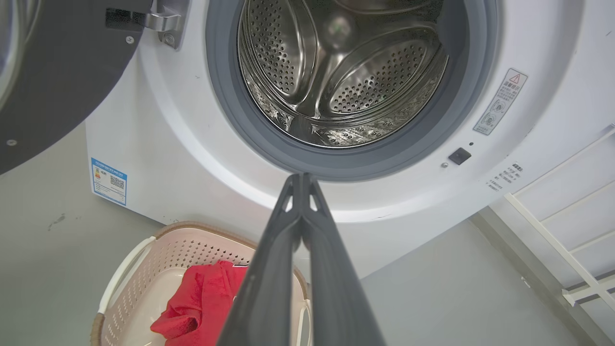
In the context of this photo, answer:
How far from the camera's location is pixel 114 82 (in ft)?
0.848

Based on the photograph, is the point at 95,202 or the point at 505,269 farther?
the point at 505,269

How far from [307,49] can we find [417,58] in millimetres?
297

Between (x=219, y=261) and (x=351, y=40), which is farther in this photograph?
(x=351, y=40)

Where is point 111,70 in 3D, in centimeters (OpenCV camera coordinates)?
(-20.9, -10.3, 24.6)

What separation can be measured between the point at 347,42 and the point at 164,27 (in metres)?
0.470

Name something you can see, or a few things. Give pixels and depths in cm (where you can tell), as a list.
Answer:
- clothes (201,298): 36.9 cm
- basket (144,259): 36.7 cm
- white rack (567,230)

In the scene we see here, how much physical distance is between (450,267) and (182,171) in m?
1.112

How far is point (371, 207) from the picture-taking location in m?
0.414

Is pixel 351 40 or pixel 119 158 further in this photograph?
pixel 351 40

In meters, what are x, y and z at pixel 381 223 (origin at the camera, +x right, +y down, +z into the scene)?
(0.133, 0.100, 0.410)

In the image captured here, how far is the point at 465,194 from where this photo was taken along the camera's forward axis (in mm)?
350

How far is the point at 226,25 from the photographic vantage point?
0.273m

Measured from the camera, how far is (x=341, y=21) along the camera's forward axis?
0.582 metres

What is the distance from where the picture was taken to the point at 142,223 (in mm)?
517

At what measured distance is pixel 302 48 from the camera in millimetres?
634

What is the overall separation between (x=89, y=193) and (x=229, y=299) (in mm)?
401

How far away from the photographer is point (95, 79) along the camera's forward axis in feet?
0.788
